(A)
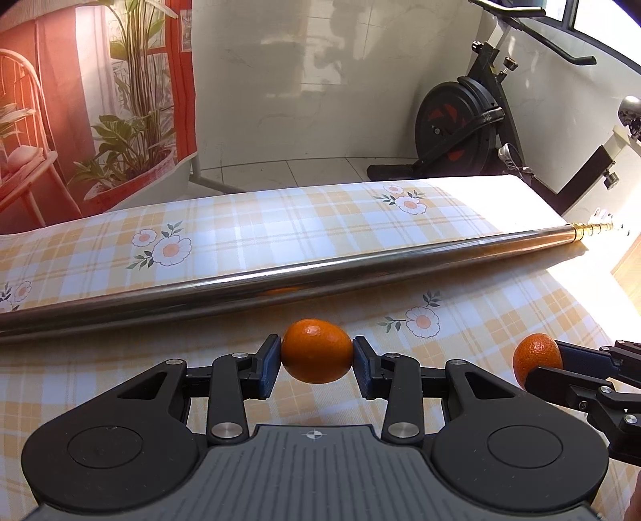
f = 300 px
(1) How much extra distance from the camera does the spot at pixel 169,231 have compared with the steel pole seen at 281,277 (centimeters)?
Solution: 6.1
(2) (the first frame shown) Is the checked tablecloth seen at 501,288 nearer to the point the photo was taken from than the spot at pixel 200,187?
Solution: yes
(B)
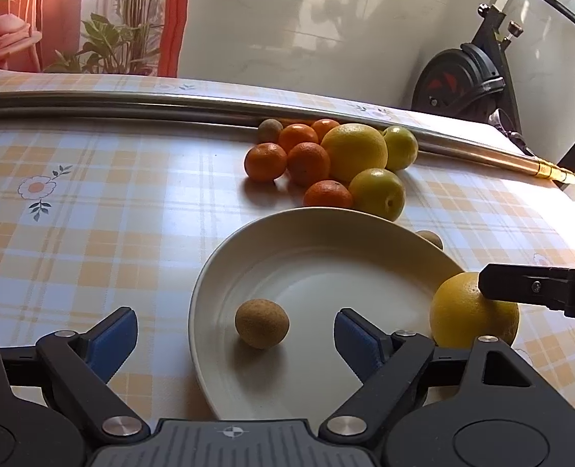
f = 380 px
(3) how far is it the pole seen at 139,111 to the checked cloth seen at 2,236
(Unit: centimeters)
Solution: 19.0
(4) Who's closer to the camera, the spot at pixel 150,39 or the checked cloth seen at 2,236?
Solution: checked cloth seen at 2,236
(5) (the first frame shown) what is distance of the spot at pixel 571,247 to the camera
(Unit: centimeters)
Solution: 33.6
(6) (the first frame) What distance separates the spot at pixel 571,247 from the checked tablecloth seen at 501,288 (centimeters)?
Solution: 22.6
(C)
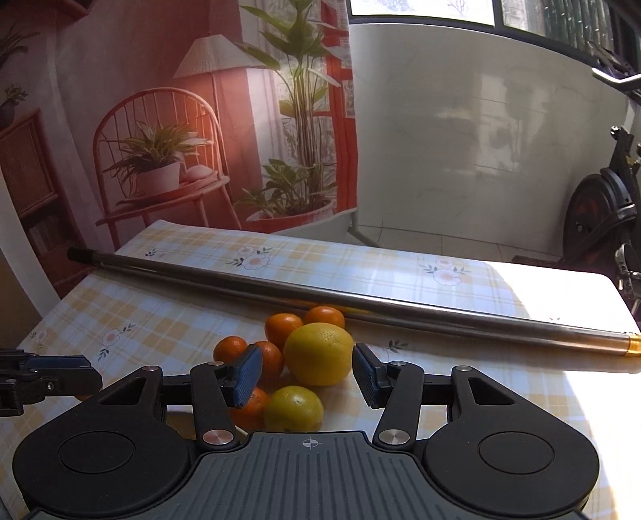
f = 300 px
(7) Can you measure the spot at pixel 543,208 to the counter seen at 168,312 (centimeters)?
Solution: 149.9
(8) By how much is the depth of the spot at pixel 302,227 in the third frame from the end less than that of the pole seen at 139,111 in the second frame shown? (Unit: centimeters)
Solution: 4.5
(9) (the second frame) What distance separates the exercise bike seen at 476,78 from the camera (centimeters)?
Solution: 112.6
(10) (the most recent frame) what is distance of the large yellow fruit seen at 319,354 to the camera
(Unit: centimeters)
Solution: 23.4
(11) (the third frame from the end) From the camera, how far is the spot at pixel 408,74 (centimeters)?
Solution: 113.2
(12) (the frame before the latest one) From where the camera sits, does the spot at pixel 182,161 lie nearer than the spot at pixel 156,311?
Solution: no
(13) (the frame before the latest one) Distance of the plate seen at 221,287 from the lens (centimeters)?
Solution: 20.7
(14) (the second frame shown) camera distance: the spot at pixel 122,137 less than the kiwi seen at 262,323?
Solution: no
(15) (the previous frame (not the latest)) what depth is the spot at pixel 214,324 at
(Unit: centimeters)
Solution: 19.0
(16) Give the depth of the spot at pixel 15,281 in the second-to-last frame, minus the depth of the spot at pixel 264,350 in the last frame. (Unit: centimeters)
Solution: -7.0
